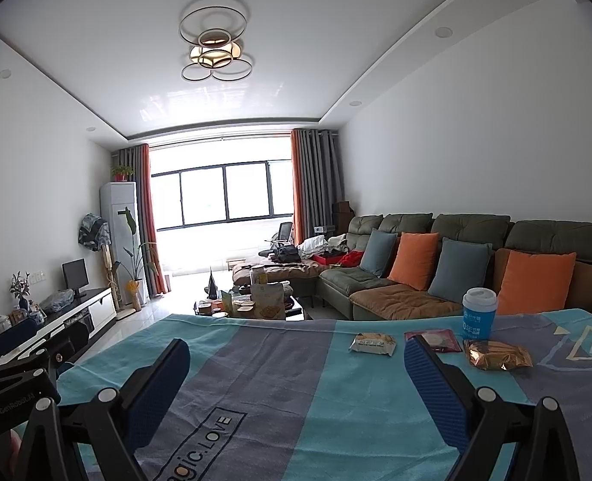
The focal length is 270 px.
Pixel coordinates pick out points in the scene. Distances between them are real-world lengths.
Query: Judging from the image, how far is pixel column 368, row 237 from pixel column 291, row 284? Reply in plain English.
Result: About 0.95 metres, straight-line.
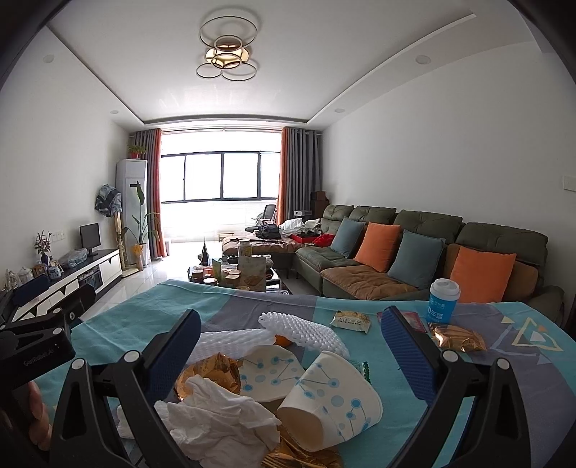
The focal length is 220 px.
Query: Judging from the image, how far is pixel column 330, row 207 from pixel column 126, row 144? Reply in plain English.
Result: About 3.75 metres, straight-line.
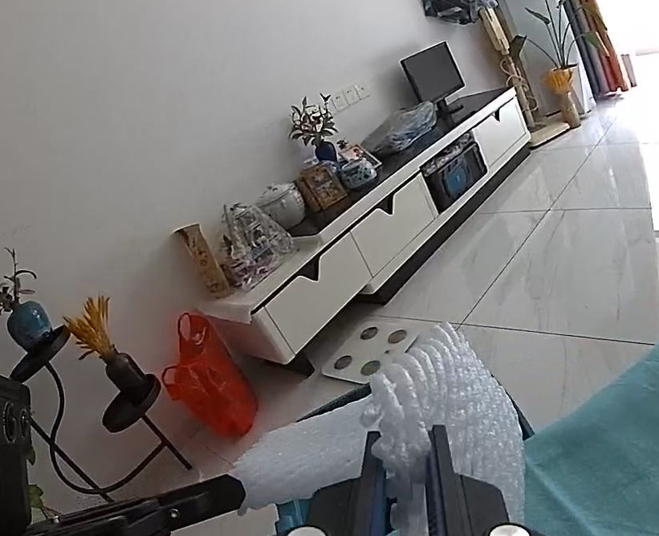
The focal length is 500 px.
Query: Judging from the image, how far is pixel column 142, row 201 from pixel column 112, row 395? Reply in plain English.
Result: About 0.70 metres, straight-line.
